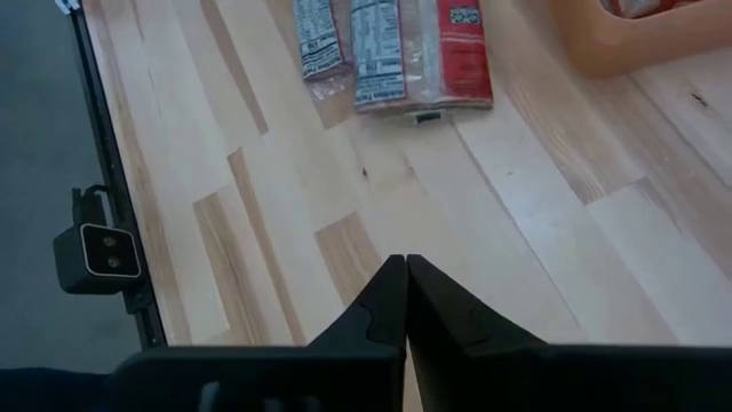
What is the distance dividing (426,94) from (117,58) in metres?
0.340

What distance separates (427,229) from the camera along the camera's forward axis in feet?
0.874

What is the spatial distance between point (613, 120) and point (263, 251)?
0.274 m

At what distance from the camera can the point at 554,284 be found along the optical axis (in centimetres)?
23.8

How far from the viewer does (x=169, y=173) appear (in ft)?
1.096

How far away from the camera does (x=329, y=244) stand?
281 mm

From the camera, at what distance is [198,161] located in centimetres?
32.9

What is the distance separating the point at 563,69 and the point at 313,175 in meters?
0.206

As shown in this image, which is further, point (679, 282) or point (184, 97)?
point (184, 97)

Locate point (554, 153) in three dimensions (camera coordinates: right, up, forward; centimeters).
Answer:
(13.0, 3.8, 25.9)

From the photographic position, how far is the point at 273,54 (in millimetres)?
339

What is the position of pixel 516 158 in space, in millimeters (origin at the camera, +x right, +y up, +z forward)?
(105, 36, 264)

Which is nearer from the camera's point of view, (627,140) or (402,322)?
(402,322)

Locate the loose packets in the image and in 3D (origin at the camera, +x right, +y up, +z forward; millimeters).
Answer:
(394, 52), at (18, 117, 276)

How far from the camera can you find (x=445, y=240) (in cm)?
26.2

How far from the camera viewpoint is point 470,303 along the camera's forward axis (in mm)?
73

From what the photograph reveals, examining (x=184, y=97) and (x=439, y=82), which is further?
(x=184, y=97)

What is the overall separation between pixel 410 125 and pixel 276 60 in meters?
0.145
